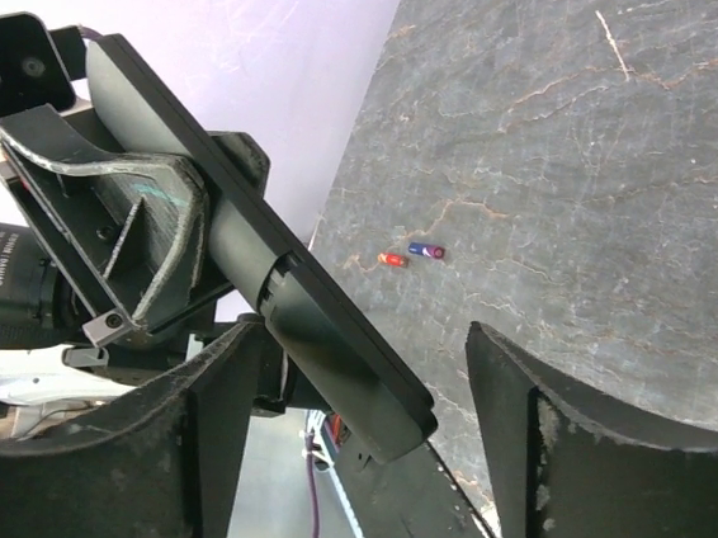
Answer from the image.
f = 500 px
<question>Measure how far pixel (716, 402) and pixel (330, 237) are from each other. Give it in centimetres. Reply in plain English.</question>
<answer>The straight-line distance between pixel (716, 402) and pixel (330, 237) is 48.4 centimetres.</answer>
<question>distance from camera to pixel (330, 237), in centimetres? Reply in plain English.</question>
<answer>Pixel (330, 237) appears at a camera distance of 64.9 centimetres.</answer>
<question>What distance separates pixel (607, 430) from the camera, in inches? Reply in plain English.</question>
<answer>From the viewpoint of this photo, pixel (607, 430) is 2.8 inches away.</answer>
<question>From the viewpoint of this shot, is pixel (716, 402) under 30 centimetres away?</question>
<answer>yep</answer>
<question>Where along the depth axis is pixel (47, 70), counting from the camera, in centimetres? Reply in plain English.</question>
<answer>The range from the camera to pixel (47, 70) is 22.6 centimetres.</answer>
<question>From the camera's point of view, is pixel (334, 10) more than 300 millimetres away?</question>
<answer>yep</answer>
